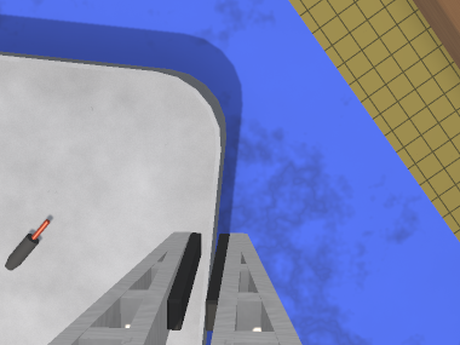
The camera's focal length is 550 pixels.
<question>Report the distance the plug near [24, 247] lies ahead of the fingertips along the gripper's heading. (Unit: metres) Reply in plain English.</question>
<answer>Along the gripper's pointing direction, the plug near [24, 247] lies ahead of the fingertips by 0.260 metres.</answer>
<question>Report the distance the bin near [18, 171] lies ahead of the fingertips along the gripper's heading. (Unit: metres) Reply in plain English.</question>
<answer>Along the gripper's pointing direction, the bin near [18, 171] lies ahead of the fingertips by 0.272 metres.</answer>
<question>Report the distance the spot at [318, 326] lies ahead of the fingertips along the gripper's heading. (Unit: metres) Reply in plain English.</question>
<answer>Along the gripper's pointing direction, the spot at [318, 326] lies ahead of the fingertips by 0.272 metres.</answer>
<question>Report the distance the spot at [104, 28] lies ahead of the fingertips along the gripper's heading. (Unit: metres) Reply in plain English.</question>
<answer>Along the gripper's pointing direction, the spot at [104, 28] lies ahead of the fingertips by 0.278 metres.</answer>
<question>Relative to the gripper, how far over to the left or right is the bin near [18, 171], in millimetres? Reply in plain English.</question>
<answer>With respect to the gripper tips, the lateral displacement of the bin near [18, 171] is 164 millimetres left.</answer>
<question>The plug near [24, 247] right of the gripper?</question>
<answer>No.</answer>
